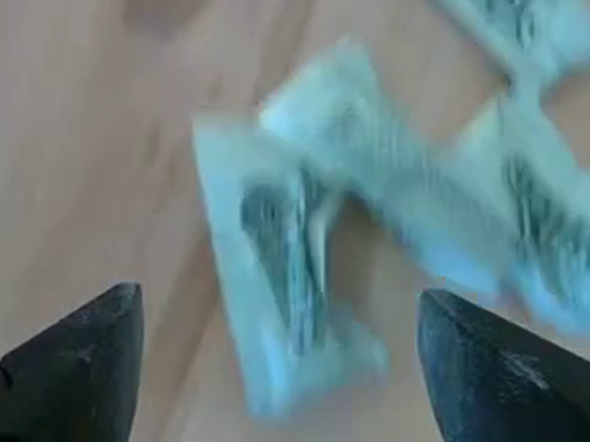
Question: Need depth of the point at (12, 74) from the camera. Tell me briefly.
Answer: Measured from the camera, the point at (12, 74) is 0.121 meters away.

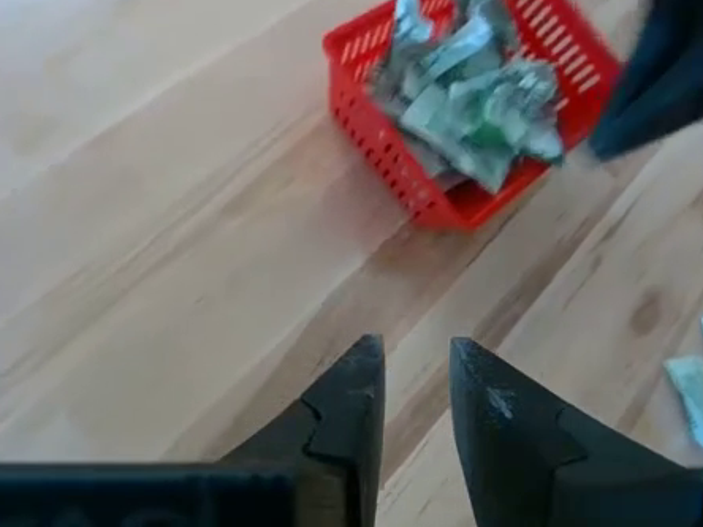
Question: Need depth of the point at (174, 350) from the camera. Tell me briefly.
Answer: Measured from the camera, the point at (174, 350) is 0.244 meters away.

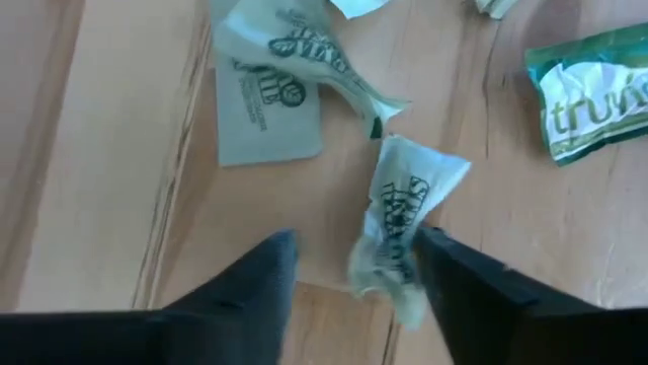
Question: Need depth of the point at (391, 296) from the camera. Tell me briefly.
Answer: Measured from the camera, the point at (391, 296) is 0.094 meters away.

